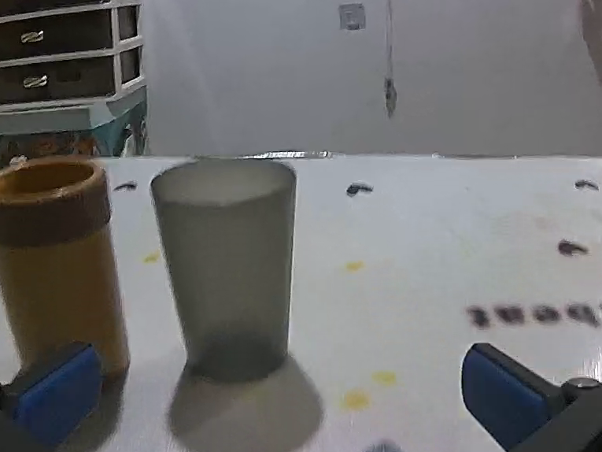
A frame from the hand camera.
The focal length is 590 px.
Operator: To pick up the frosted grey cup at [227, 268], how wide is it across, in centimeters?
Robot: approximately 6.6cm
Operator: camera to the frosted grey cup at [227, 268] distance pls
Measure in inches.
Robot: approximately 11.4in
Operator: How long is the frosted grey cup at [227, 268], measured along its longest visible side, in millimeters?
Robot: approximately 124mm
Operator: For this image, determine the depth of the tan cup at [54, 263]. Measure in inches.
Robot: approximately 10.9in
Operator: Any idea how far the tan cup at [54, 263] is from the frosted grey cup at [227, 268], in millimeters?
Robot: approximately 87mm
